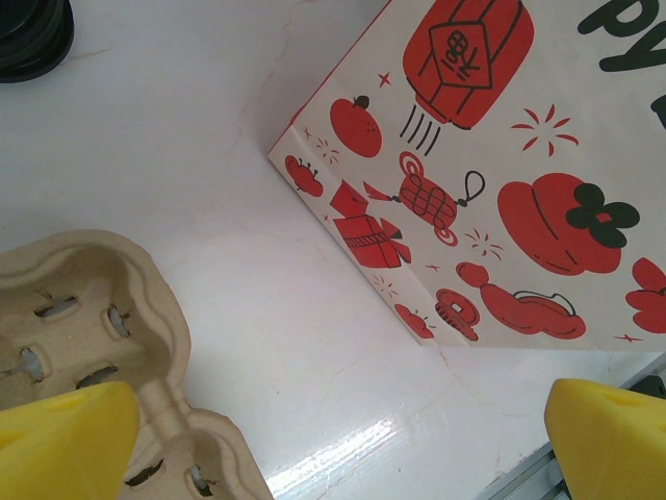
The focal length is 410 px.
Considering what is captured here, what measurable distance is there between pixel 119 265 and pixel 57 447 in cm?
16.8

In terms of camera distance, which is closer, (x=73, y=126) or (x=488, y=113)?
(x=488, y=113)

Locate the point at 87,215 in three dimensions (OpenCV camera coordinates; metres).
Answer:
(-0.160, -0.022, 0.264)

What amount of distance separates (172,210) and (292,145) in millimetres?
97

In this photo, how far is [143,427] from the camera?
0.205 metres

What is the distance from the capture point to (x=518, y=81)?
0.145 meters

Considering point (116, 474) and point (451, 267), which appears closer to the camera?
point (116, 474)

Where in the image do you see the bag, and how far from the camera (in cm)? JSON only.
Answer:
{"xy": [489, 156], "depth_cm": 17.3}

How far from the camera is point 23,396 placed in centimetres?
20.9

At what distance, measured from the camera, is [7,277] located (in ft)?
0.635

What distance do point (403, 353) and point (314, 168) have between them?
0.172m

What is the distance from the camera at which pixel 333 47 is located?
15.13 inches

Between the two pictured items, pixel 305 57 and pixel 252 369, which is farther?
pixel 305 57

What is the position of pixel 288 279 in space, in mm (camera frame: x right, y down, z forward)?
(-34, 23, 316)

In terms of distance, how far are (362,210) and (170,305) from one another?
0.133m

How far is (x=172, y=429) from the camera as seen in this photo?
0.212 meters

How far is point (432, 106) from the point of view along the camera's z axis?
0.589 ft

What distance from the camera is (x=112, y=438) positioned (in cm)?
8.6
